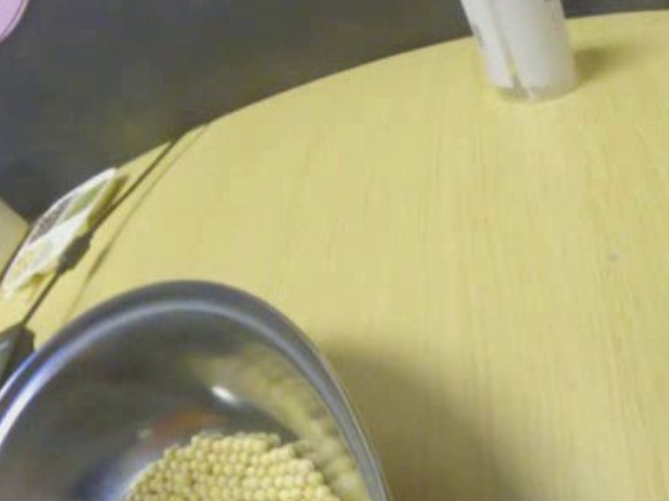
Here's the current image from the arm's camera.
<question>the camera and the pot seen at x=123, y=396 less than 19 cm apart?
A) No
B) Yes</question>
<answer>A) No</answer>
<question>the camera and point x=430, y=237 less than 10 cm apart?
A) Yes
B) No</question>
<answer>B) No</answer>
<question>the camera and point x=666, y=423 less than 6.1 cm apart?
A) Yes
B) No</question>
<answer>B) No</answer>
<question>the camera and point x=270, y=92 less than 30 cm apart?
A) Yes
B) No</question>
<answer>B) No</answer>
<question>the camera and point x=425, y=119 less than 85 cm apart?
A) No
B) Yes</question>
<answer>B) Yes</answer>
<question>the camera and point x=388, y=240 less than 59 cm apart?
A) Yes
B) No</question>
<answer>A) Yes</answer>
